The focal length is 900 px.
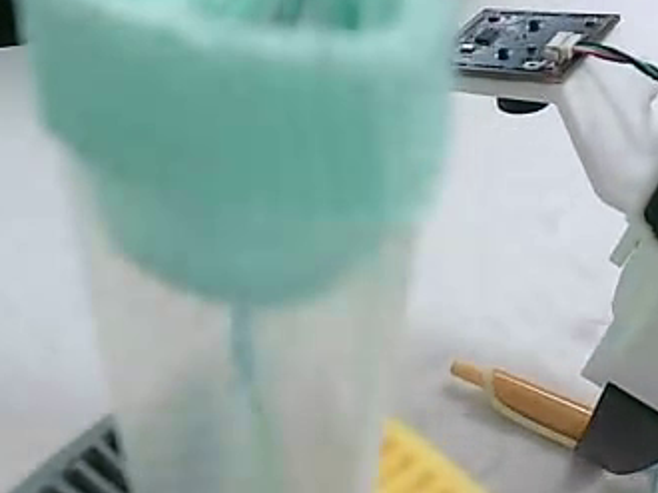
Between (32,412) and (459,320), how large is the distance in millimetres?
153

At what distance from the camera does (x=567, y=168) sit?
40.3 cm

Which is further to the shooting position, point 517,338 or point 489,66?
point 517,338

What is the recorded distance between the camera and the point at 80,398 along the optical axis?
29.9cm

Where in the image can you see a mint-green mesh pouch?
(244, 104)

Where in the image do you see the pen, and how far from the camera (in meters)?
[543,412], 0.296 meters

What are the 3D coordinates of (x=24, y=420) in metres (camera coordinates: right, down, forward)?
(-0.099, 0.056, 0.291)

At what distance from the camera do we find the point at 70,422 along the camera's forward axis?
291 millimetres

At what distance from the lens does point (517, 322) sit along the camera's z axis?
33.3cm

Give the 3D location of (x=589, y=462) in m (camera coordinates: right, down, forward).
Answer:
(0.080, 0.066, 0.285)

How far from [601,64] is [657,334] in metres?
0.07

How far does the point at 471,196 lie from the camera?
385 millimetres

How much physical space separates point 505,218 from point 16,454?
210 mm

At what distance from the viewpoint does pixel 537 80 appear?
24.2 cm

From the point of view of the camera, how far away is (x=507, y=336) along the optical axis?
328mm

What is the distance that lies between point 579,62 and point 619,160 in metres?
0.03

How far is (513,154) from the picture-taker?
1.341ft
